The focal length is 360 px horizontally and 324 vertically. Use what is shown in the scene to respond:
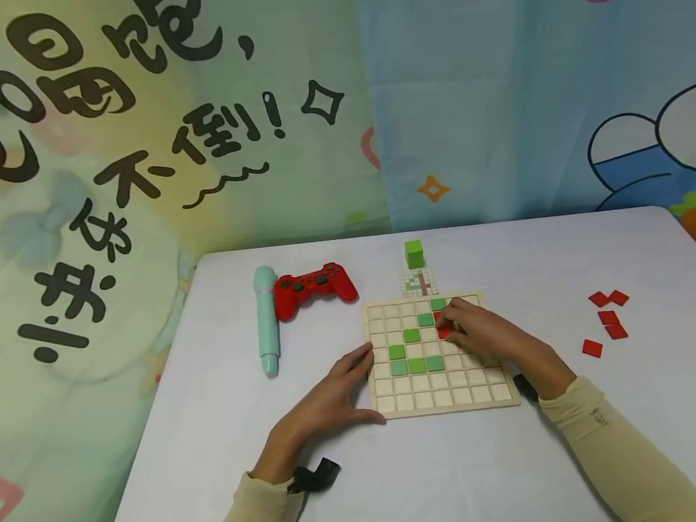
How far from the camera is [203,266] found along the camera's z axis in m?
0.78

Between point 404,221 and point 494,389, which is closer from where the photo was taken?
point 494,389

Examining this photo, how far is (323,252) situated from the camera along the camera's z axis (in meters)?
0.75

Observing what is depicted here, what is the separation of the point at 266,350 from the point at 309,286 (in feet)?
0.47

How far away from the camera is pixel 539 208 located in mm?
760

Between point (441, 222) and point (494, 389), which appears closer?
point (494, 389)

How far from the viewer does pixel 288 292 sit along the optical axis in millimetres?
660

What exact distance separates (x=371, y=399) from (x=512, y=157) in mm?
538

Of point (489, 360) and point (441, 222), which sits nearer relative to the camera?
point (489, 360)

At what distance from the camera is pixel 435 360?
57.1 centimetres

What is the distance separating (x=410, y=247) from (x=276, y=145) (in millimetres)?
312

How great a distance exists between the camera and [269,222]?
0.78 m

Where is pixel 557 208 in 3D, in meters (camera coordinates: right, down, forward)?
(0.461, -0.129, 0.764)

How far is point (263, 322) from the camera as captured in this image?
649 mm

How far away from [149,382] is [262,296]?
0.23 metres

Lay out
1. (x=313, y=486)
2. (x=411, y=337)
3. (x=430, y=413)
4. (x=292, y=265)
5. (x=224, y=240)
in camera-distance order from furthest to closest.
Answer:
(x=224, y=240) → (x=292, y=265) → (x=411, y=337) → (x=430, y=413) → (x=313, y=486)

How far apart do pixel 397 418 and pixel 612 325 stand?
37.7cm

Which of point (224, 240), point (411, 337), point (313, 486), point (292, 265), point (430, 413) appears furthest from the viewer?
point (224, 240)

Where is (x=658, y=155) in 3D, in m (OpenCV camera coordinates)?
(0.554, -0.209, 0.609)

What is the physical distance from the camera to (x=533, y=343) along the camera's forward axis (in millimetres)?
470

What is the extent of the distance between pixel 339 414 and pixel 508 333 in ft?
0.87

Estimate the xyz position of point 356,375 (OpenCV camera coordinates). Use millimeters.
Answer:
(13, 195, 548)

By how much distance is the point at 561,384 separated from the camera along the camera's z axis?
16.74 inches
